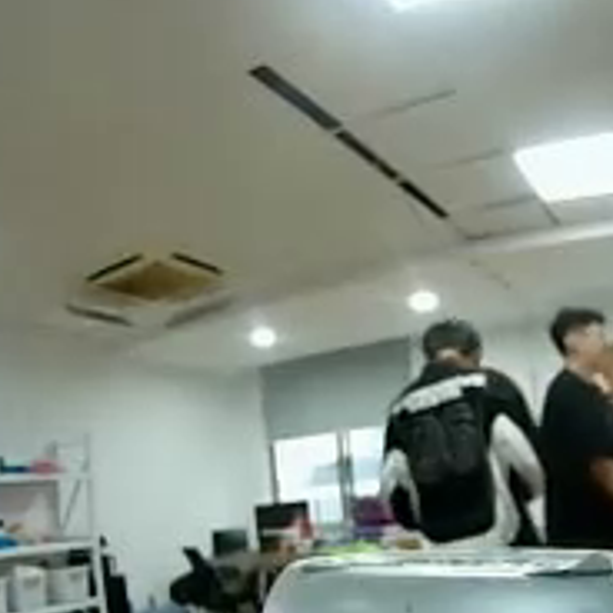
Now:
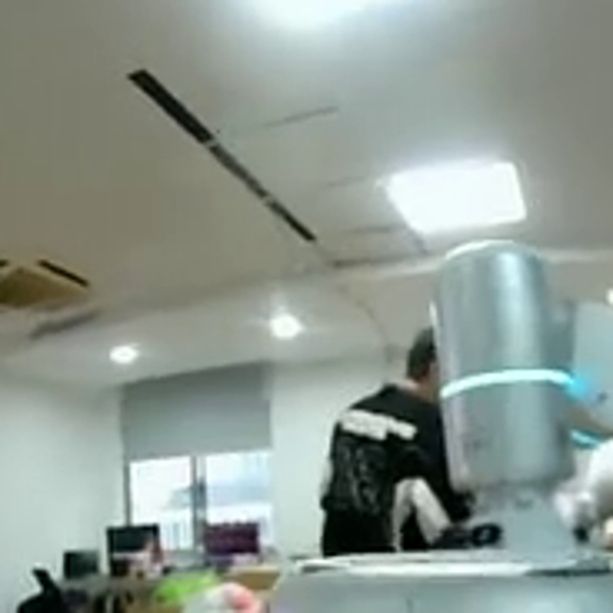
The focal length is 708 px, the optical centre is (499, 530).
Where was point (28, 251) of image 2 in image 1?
[160, 245]
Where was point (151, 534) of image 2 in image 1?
[300, 510]
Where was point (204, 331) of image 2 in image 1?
[342, 311]
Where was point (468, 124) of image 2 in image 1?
[587, 98]
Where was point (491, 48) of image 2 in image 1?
[604, 21]
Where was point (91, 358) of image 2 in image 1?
[229, 343]
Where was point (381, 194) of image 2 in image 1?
[510, 169]
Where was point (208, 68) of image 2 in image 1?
[327, 59]
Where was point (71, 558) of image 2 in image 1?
[220, 536]
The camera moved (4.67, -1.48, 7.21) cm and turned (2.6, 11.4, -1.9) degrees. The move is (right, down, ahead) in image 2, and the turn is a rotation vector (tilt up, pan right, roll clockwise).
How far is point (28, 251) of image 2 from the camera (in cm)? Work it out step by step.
Same point in image 1: (160, 245)
Lens distortion: too large to triangulate
Depth by eye ≈ 290.5 cm
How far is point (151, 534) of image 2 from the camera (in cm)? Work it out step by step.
Same point in image 1: (300, 510)
Lens distortion: too large to triangulate
Depth by eye ≈ 497.8 cm
